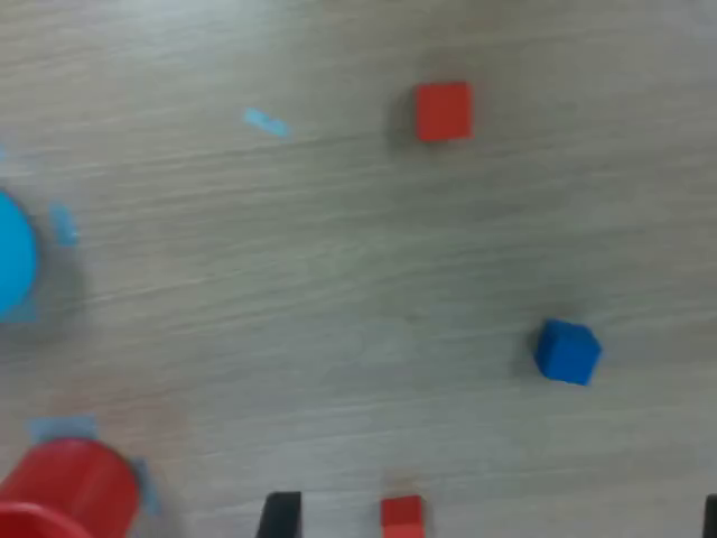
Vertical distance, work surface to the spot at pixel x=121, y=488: 20 millimeters
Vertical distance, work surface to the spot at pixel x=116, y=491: 27 millimeters
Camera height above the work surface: 362 millimeters
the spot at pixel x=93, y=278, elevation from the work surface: 0 millimeters
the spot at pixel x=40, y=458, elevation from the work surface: 24 millimeters
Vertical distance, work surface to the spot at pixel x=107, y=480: 25 millimeters
